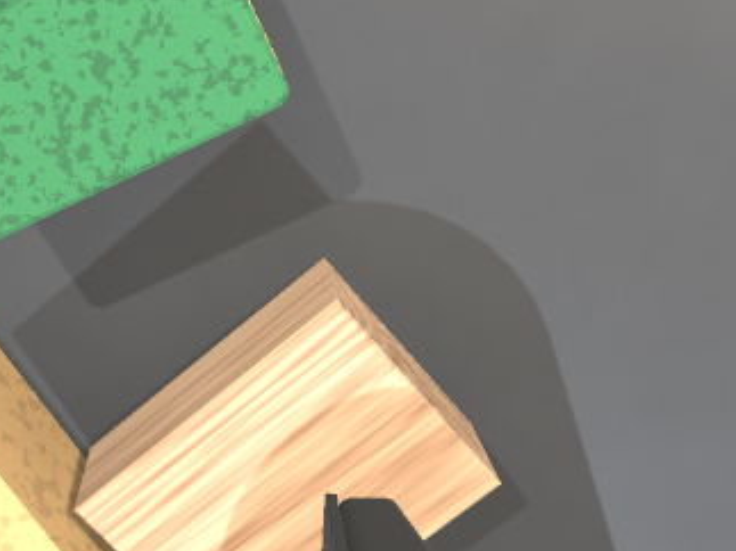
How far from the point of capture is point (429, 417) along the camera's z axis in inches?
7.88

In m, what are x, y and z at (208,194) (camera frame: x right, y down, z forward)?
(-0.033, -0.017, 0.208)

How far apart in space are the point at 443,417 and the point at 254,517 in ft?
0.138

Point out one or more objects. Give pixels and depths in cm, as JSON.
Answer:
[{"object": "block", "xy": [270, 461], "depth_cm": 19.9}]

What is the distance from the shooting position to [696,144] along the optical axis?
0.718ft

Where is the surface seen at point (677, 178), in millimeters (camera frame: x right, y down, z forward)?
(63, -20, 221)

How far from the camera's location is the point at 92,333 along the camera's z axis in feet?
0.704

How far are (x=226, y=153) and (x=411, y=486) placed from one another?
7.6 centimetres

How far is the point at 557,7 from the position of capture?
206mm

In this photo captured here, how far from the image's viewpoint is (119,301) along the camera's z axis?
0.213m

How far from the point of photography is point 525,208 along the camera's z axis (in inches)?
8.60

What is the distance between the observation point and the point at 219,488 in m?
0.199

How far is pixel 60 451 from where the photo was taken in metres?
0.213
